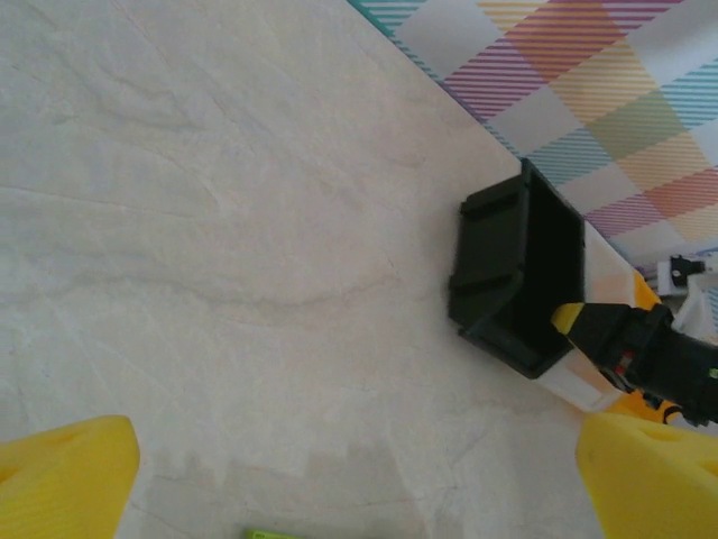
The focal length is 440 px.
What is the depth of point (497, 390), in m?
0.444
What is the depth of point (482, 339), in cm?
39.7
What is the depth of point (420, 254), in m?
0.422
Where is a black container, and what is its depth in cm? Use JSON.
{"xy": [519, 249], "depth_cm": 37.7}
